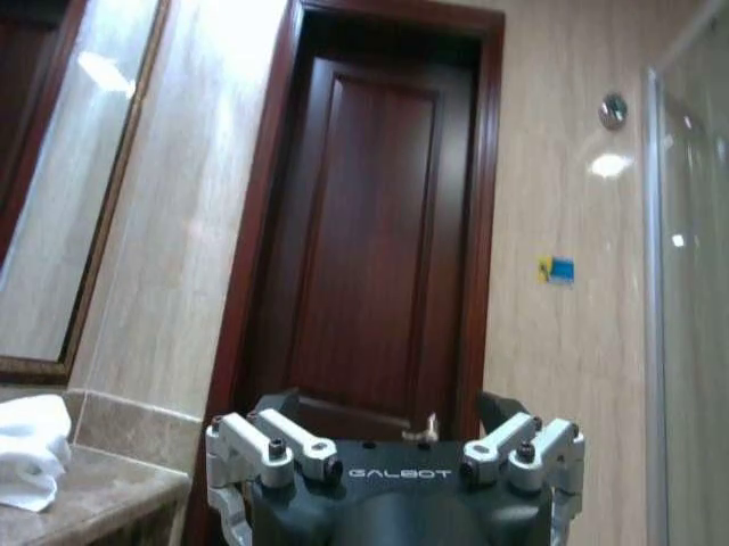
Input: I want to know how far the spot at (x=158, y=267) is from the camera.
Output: Roughly 1.20 m from the viewpoint.
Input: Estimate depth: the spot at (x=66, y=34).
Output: 1.35 m or so.
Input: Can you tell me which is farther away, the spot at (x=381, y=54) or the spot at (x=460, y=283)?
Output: The spot at (x=381, y=54) is deeper.
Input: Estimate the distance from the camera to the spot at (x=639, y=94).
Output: About 1.27 m.
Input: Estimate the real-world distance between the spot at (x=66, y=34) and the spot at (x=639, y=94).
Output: Just about 2.06 m.
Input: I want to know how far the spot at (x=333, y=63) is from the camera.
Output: It's roughly 1.44 m from the lens.
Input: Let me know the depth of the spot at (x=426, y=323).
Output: Roughly 1.24 m.
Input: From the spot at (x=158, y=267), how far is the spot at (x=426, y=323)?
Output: roughly 0.89 m
